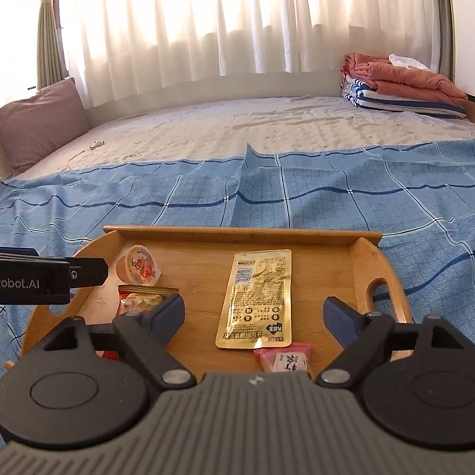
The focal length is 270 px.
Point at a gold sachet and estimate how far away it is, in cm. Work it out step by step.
Location: (257, 296)
Edges: (224, 299), (291, 299)
Size in pixels = 291 - 224 = 67 px
Actual size ≈ 6.4 cm
Distance from the camera = focal length × actual size / size in pixels = 270 × 6.4 / 67 = 25.8 cm
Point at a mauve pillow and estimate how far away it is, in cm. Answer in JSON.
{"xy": [41, 121], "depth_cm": 99.9}
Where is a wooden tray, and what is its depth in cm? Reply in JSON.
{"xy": [377, 263], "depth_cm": 25.5}
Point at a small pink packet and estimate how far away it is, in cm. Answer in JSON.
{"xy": [284, 360], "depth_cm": 18.3}
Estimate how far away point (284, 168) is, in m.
0.493
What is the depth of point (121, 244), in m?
0.347
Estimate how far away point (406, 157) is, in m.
0.529
